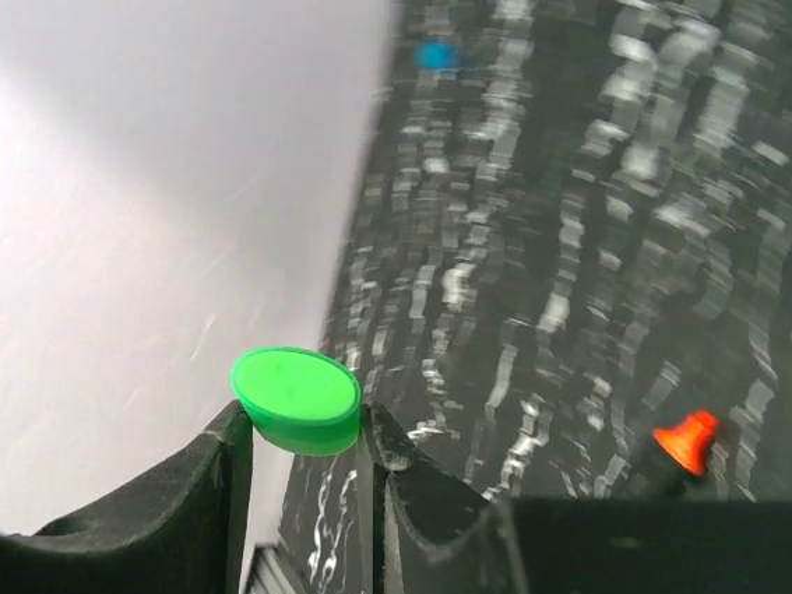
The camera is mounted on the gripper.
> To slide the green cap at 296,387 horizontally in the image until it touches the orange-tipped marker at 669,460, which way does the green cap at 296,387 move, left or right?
Right.
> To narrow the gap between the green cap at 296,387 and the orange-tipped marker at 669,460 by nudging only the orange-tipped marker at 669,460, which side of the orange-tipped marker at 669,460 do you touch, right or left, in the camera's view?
Right.
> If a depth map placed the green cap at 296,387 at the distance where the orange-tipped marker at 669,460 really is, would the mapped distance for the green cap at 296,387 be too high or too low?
Too high.
